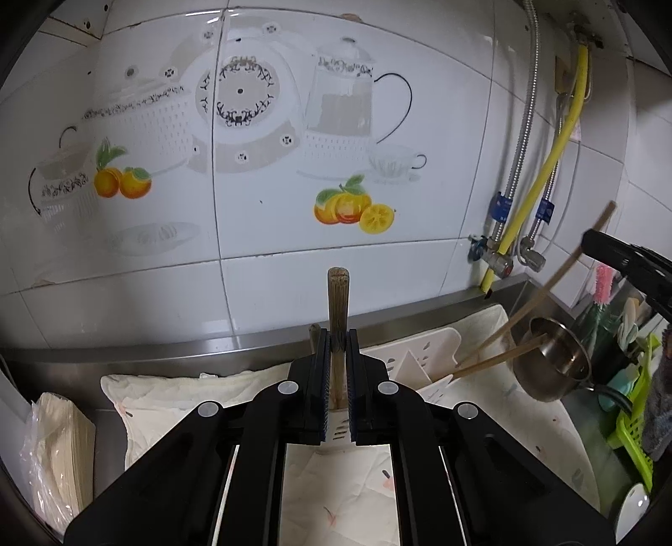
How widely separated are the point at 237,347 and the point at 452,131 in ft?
1.223

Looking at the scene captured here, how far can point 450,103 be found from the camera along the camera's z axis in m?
0.239

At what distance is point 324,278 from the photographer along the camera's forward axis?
311 mm

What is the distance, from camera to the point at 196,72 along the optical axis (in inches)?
5.60

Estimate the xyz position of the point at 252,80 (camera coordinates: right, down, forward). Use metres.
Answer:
(-0.073, -0.162, 0.167)

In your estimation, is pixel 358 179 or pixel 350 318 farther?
pixel 350 318

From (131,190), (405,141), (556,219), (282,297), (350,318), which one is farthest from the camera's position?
(556,219)

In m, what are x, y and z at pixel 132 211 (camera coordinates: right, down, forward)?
(-0.193, -0.056, 0.181)

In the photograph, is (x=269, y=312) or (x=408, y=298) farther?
(x=408, y=298)

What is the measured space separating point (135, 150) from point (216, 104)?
0.083 meters

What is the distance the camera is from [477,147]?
0.288m

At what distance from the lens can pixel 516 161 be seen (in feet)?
0.914

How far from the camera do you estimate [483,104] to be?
0.253m

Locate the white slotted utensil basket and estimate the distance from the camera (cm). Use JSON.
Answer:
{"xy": [420, 357], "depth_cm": 31.8}

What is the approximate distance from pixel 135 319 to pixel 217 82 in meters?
0.270

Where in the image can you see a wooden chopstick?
(338, 294)

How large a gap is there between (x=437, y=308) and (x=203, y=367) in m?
0.357

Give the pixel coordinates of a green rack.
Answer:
[633, 428]

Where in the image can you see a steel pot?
(554, 357)

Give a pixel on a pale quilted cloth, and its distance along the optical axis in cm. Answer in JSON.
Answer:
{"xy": [176, 398], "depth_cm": 25.1}

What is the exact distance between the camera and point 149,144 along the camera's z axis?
0.521 ft

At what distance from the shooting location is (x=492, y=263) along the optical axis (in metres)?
0.356
